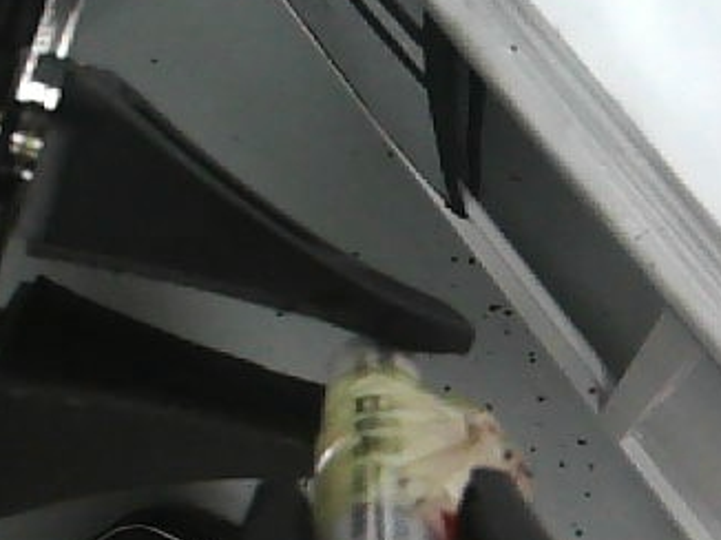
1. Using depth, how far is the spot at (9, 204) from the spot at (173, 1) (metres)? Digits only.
1.229
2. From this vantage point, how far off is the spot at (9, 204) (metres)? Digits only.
0.140
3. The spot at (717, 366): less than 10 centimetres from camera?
No
